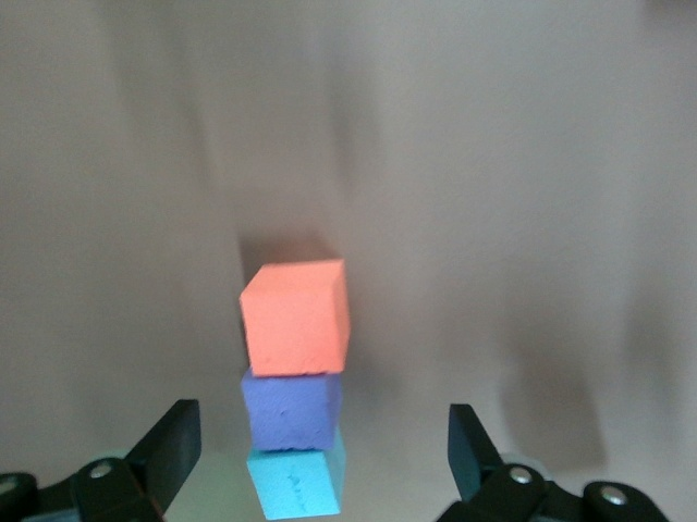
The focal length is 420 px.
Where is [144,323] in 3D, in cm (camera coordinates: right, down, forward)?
(-17.1, 4.8, 34.5)

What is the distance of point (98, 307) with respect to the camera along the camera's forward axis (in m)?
0.345

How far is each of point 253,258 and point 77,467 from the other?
0.292m

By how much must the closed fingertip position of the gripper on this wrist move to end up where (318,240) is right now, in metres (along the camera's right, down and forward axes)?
(-0.014, -0.080, 0.144)

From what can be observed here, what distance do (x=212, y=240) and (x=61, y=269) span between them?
0.435 ft

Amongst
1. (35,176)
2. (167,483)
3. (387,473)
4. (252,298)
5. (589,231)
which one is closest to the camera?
(167,483)

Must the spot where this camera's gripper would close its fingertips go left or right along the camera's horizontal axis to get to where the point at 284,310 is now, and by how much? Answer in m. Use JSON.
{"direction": "left", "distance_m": 0.032}

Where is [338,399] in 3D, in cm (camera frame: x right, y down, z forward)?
(-1.1, 10.6, 33.4)

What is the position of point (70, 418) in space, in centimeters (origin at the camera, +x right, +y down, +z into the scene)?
(-26.1, 14.1, 38.7)

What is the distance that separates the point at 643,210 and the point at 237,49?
28.8cm

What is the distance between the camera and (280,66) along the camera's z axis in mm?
273

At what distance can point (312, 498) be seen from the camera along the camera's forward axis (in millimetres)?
314

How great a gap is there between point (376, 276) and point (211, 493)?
275mm

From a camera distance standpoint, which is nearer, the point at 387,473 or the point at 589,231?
the point at 589,231

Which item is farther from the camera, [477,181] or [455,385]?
[455,385]

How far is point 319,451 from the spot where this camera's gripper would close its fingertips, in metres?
0.155

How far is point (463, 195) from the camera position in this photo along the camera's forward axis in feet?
0.946

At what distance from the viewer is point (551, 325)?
12.29 inches

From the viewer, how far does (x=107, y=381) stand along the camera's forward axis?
369 millimetres

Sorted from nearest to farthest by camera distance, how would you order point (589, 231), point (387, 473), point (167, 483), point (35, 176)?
point (167, 483) < point (589, 231) < point (35, 176) < point (387, 473)

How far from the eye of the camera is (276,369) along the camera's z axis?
28.0cm

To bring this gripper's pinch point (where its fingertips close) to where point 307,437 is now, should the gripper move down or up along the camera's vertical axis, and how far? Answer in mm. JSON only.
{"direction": "down", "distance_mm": 59}

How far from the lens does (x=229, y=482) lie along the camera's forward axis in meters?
0.395

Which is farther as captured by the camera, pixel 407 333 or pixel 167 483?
pixel 407 333

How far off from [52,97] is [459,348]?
346 mm

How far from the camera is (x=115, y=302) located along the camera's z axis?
13.45 inches

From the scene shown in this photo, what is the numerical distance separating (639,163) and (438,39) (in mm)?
153
